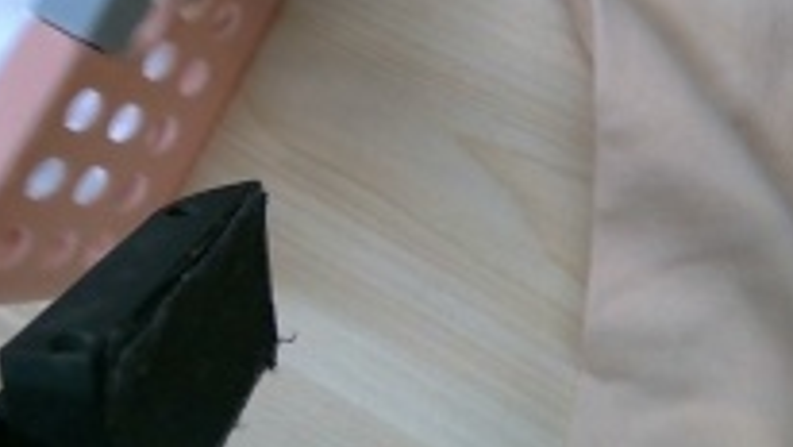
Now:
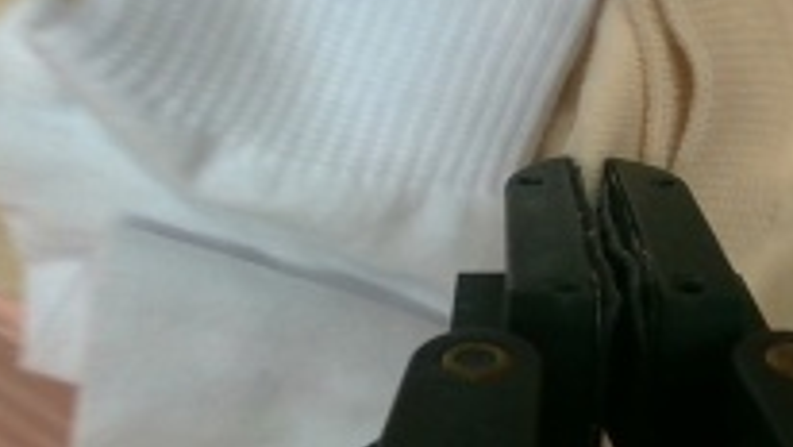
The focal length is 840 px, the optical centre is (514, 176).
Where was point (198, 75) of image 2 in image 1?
out of view
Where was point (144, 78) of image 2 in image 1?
out of view
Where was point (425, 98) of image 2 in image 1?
out of view
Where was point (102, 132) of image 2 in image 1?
out of view
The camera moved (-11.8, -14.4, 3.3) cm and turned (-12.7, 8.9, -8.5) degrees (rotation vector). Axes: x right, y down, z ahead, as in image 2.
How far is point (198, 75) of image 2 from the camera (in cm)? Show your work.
Same point in image 1: out of view, so can't triangulate
Depth by eye ≈ 11.3 cm
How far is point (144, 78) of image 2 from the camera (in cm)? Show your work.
Same point in image 1: out of view, so can't triangulate
Depth by eye ≈ 10.8 cm
